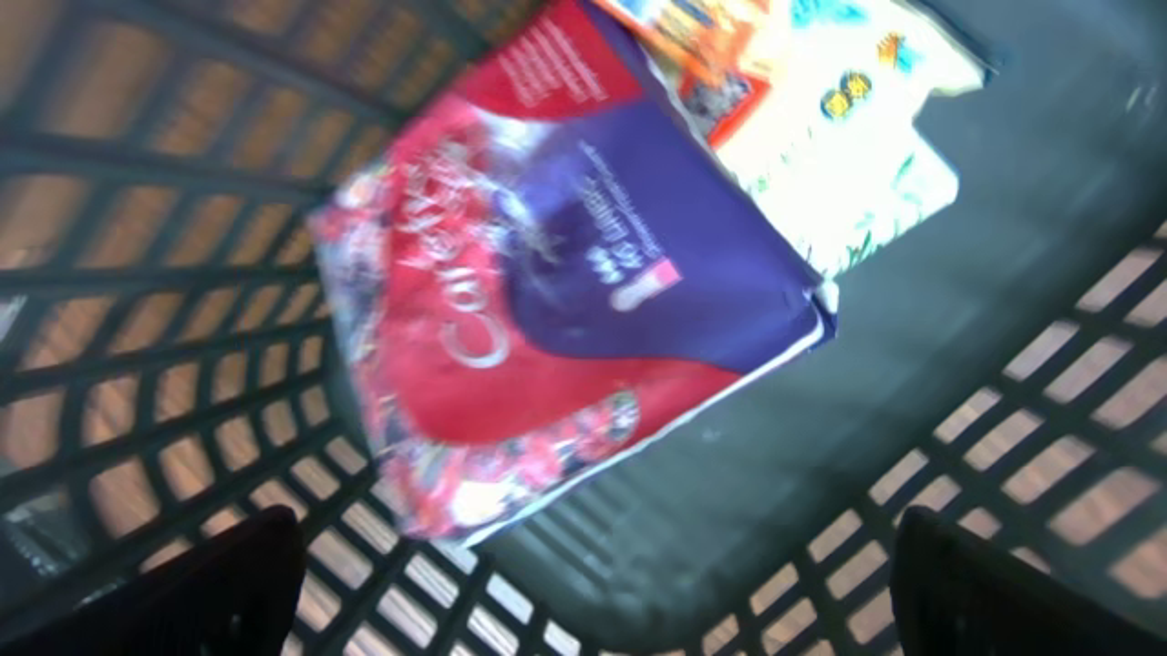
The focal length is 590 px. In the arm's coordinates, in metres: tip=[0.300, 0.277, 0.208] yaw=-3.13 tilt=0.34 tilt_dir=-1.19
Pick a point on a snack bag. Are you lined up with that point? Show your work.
Snack bag: pixel (569, 288)
Going straight down, the gripper lands at: (606, 442)
Gap right in the image ≈ -0.012 m
Gap up in the image ≈ 0.035 m
Image right, in the arm's axes = (cos(yaw), sin(yaw)) = (cos(-3.13), sin(-3.13)) = (-1.000, -0.012)
Image up, in the arm's axes = (-sin(yaw), cos(yaw)) = (0.012, -1.000)
Move = gap right × image right + gap up × image up = -0.012 × (-1.000, -0.012) + 0.035 × (0.012, -1.000) = (0.012, -0.035) m
Target = tip + move = (0.300, 0.277) + (0.012, -0.035) = (0.312, 0.242) m
Distance to move = √(0.012² + (-0.035)²) = 0.037 m
Lined up (within 0.02 m)? 0.037 ≥ 0.02, so no
